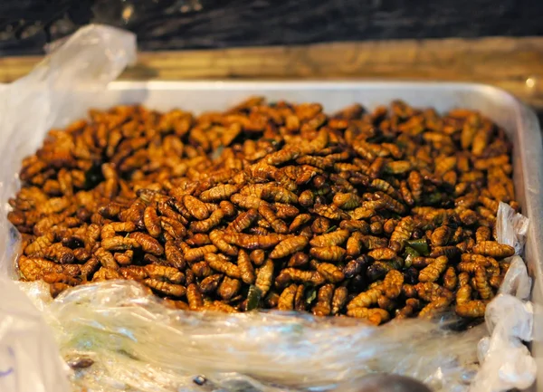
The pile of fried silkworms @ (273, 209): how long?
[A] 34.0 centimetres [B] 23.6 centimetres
A
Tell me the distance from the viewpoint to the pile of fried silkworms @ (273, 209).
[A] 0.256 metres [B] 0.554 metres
B
